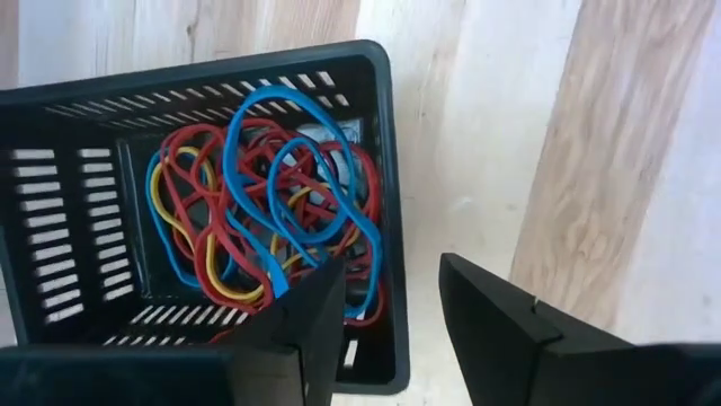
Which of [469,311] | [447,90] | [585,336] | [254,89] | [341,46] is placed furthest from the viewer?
[447,90]

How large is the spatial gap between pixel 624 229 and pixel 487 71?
88mm

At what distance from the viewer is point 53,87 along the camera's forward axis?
0.414 ft

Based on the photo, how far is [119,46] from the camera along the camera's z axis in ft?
0.585

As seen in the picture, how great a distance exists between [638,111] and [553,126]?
32 mm

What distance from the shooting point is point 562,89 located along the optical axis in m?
0.148

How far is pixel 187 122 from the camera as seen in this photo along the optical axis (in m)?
0.163

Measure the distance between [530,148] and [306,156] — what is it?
0.310ft

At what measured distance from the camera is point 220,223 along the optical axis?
15.9cm

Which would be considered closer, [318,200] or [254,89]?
[254,89]

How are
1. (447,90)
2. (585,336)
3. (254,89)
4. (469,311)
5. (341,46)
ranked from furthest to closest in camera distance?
(447,90)
(254,89)
(341,46)
(469,311)
(585,336)

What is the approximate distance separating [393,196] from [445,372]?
108mm

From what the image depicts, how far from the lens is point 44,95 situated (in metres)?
0.127

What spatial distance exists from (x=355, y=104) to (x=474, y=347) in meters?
0.102

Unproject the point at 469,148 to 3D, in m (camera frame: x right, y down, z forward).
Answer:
(0.046, -0.025, 0.158)

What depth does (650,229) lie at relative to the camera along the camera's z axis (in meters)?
0.150

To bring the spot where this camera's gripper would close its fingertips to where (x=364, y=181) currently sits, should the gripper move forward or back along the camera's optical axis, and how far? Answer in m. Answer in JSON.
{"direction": "forward", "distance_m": 0.043}

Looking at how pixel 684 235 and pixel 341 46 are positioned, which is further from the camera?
pixel 684 235

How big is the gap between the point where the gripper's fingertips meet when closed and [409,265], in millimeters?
62

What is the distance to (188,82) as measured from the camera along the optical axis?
0.120 m

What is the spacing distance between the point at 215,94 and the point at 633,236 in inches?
6.94

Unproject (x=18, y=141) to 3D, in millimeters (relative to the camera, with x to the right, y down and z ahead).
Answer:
(-136, -26, 143)

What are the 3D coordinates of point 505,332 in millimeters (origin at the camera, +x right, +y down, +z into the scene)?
(27, 23, 68)

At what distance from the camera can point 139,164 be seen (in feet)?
0.596

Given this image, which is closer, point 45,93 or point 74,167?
point 45,93

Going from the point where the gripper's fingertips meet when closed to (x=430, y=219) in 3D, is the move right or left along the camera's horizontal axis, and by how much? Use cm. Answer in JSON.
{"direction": "right", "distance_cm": 2.1}

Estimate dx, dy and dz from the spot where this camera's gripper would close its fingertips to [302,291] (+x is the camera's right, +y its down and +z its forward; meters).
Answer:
(-0.023, -0.001, -0.031)
